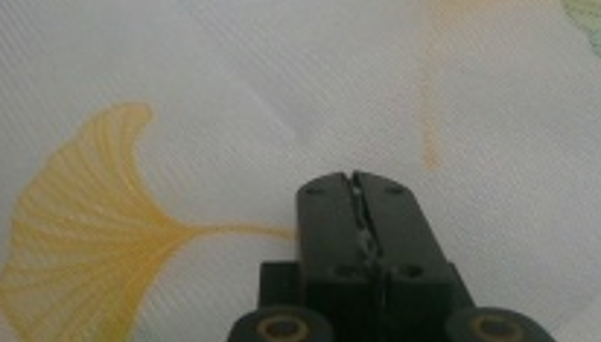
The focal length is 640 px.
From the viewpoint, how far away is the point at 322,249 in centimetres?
7.6

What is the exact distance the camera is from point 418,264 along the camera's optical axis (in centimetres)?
7.1

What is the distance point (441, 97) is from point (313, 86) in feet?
0.079

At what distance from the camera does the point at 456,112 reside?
115 millimetres

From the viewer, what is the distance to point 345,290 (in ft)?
0.231

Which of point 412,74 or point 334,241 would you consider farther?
point 412,74

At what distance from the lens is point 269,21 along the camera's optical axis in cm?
13.0

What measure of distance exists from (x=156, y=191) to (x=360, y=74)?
0.044 m

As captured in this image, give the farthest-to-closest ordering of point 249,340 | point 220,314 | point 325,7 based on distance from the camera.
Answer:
point 325,7 > point 220,314 > point 249,340

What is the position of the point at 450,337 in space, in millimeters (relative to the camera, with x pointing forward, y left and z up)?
(64, -15, -17)

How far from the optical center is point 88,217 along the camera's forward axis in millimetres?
118

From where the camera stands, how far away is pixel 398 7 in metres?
0.127

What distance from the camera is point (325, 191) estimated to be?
3.66 inches

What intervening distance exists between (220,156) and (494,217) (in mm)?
50

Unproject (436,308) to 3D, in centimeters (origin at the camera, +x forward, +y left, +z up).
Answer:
(6.9, -1.5, -1.5)

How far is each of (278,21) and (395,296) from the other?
0.252ft

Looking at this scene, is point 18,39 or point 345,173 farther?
point 18,39

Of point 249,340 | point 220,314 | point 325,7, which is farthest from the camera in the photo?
point 325,7

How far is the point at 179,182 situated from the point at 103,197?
15 mm

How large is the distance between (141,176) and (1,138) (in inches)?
1.31

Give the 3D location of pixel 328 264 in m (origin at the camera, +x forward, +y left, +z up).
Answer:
(0.073, -0.003, -0.011)

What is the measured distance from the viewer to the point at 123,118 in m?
0.126
